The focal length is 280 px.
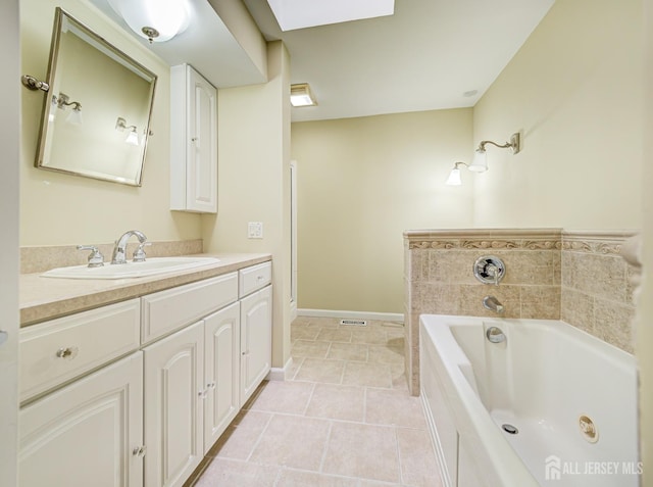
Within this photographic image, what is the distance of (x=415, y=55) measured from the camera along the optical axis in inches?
85.1

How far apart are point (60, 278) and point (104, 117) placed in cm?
83

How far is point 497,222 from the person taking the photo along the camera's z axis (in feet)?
8.16

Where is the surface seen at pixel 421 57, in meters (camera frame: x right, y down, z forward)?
(0.74, -1.44, 2.19)

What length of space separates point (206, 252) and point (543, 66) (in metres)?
2.56

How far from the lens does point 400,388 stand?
6.10 feet

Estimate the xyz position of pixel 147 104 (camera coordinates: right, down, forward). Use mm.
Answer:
(-988, -765, 1560)

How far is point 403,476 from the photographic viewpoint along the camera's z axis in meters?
1.20

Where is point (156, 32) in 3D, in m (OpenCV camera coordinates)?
(-0.79, -0.98, 1.31)

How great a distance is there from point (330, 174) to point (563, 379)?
2702 millimetres

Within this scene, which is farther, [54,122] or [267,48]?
[267,48]

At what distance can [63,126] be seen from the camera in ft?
3.85

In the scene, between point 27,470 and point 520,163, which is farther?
point 520,163

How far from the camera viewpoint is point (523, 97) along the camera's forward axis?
2020 millimetres

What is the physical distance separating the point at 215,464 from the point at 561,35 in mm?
2848

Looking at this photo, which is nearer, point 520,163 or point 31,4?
point 31,4

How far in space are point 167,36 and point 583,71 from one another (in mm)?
2055

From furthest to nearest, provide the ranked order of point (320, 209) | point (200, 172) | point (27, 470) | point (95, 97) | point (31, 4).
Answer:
point (320, 209)
point (200, 172)
point (95, 97)
point (31, 4)
point (27, 470)

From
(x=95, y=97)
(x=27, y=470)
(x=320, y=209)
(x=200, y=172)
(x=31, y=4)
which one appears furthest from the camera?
(x=320, y=209)

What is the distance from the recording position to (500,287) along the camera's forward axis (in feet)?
5.34

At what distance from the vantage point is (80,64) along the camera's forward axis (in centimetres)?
121

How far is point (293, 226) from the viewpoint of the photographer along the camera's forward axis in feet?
11.2

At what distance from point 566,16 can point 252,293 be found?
2.34 m
